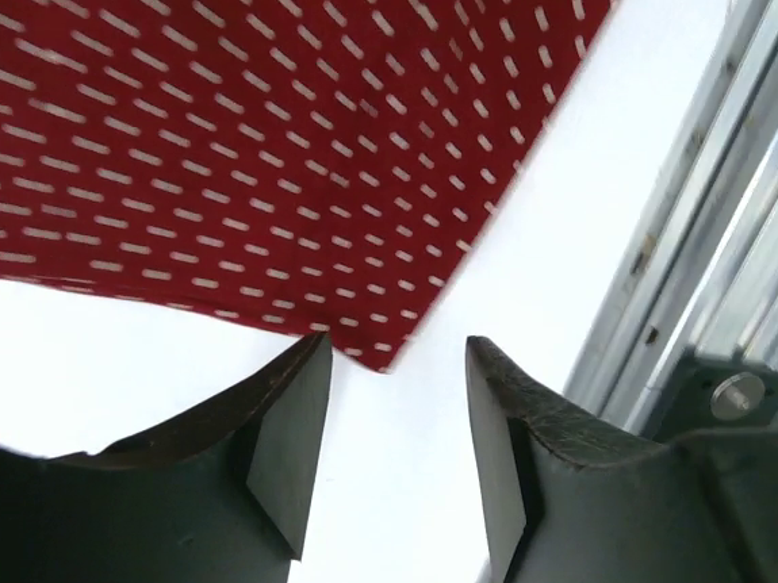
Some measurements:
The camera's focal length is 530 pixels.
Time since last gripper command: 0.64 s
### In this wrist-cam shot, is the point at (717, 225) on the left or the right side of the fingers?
right

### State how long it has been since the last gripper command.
It has been 0.64 s since the last gripper command.

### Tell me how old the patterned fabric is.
I can't tell the fabric's age from a photo.

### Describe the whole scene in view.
A dark red cloth with a pattern of short white dashes lies on a plain white surface, with one corner pointing toward the gap between two black gripper fingers. Along the right side, beyond the edge of the white surface, there are blurry metallic strips and a dark part with a round, screw-like piece.

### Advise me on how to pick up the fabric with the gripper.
Lower the open fingers around the corner that points toward them, pinch it gently against the surface, and lift slowly so the fabric doesn't slip.

